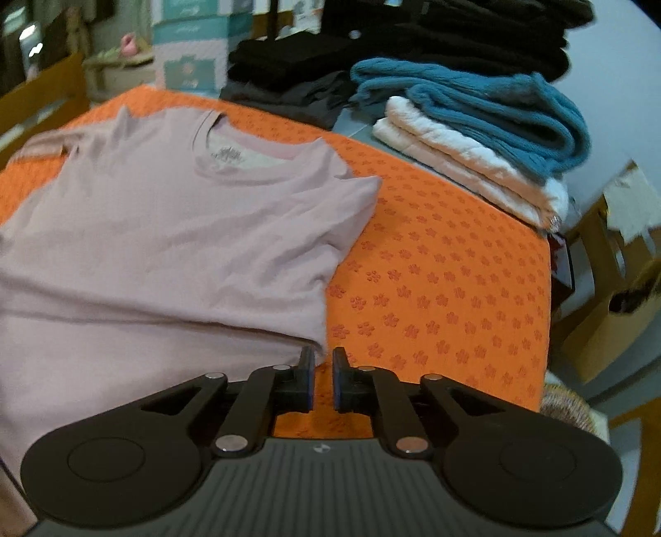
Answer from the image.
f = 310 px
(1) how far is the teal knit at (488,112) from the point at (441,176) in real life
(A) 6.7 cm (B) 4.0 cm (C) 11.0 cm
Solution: C
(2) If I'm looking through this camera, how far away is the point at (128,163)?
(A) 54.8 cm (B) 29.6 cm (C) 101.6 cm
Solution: B
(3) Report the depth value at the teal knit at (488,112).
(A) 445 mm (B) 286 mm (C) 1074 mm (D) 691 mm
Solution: B
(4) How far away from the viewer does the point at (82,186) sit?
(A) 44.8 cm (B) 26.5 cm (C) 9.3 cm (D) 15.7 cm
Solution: B
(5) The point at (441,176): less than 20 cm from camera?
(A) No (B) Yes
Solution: A
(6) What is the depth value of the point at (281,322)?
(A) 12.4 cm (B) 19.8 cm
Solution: B
